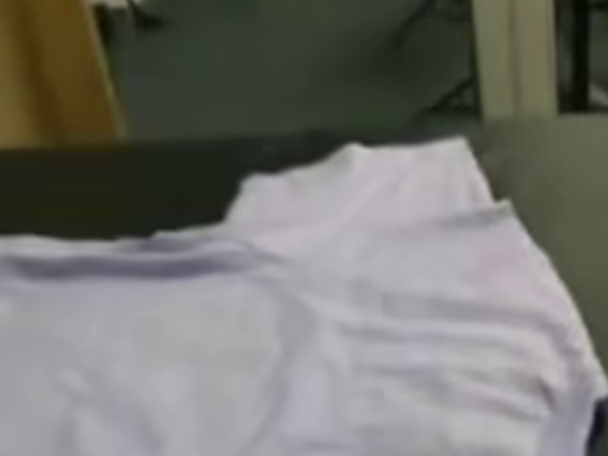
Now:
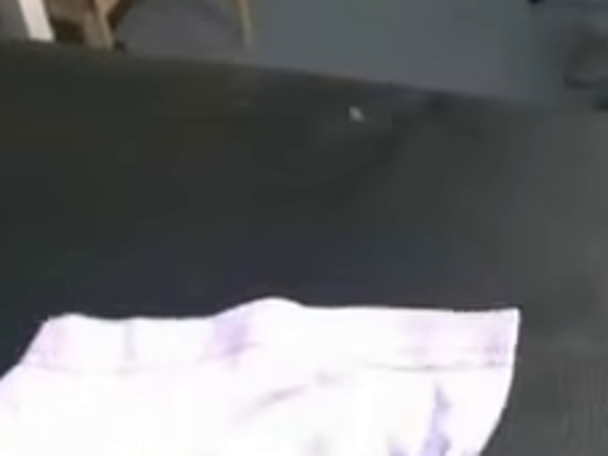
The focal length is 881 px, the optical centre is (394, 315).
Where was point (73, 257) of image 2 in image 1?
[110, 233]
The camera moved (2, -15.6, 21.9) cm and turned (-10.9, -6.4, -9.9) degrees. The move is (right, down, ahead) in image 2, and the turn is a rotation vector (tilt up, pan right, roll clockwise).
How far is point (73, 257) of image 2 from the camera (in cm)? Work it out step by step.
In image 1: (110, 233)
Lens distortion: small
Without the rotation = (110, 233) rotated by (10.9, 6.4, 9.9) degrees = (239, 24)
Shift in y = 24 − 257 = -233 px
Pixels from centre = 24 − 315 = -291 px
Depth = (focal length × move down − pixels from centre × move ahead) / shift = (881 × (-15.6) − (-291) × 21.9) / (-233) = (-13743.6 − (-6372.9)) / (-233) = -7370.7 / (-233) = 31.6 cm
